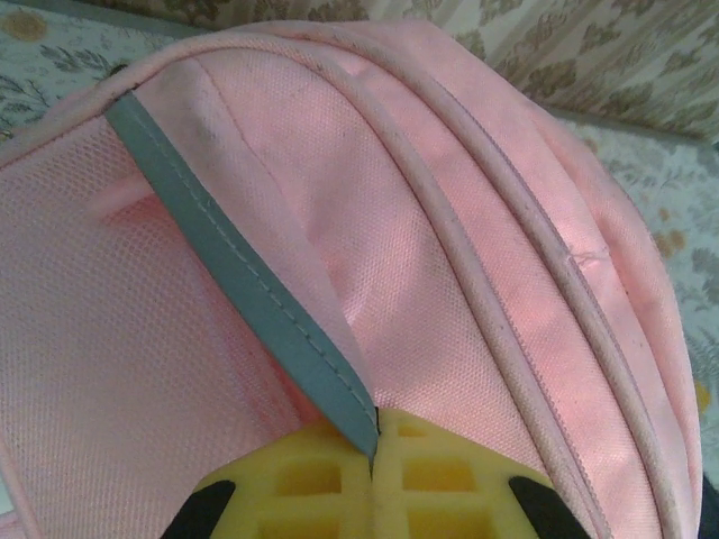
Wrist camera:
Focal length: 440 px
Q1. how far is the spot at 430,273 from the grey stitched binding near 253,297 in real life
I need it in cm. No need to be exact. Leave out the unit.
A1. 5

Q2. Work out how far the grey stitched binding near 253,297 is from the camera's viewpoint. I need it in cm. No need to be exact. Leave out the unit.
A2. 9

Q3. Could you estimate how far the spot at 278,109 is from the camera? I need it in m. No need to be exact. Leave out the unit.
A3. 0.12

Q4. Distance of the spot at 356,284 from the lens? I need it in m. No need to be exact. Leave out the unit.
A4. 0.12

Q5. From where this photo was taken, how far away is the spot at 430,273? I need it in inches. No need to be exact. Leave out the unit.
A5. 5

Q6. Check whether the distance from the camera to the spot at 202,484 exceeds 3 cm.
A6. yes

